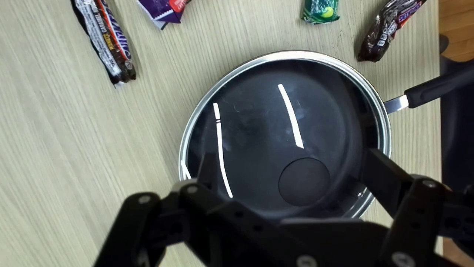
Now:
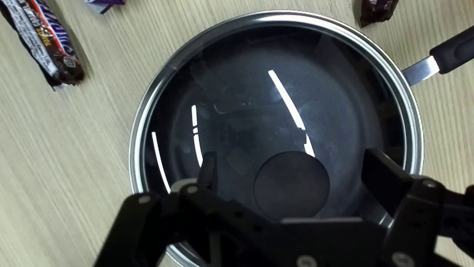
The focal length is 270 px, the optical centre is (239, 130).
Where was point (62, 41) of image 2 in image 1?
[123, 47]
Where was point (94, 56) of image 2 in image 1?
[145, 60]
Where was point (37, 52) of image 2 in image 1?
[103, 54]
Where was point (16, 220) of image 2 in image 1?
[61, 189]
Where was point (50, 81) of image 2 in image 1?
[112, 80]
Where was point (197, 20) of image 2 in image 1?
[234, 40]
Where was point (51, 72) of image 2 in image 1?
[114, 73]
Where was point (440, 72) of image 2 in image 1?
[409, 106]
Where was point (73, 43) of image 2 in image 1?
[130, 47]
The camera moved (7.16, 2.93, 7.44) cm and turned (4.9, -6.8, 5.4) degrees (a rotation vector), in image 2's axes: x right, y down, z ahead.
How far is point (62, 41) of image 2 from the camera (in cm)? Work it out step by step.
In image 1: (123, 47)
Lens distortion: small
Corrected for the turn = (123, 47) rotated by (-4.9, 6.8, -5.4) degrees = (155, 84)
Parallax in x = 155 − 62 = 93 px
Pixels from centre = 155 − 239 = -84 px
Depth = (focal length × move right − pixels from centre × move ahead) / parallax = (270 × 7.16 − (-84) × 7.44) / 93 = (1933.2 − (-624.96)) / 93 = 2558.16 / 93 = 27.5 cm
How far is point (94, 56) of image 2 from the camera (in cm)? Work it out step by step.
In image 1: (145, 60)
Lens distortion: small
Corrected for the turn = (145, 60) rotated by (-4.9, 6.8, -5.4) degrees = (176, 93)
Parallax in x = 176 − 94 = 82 px
Pixels from centre = 176 − 239 = -63 px
Depth = (focal length × move right − pixels from centre × move ahead) / parallax = (270 × 7.16 − (-63) × 7.44) / 82 = (1933.2 − (-468.72)) / 82 = 2401.92 / 82 = 29.3 cm
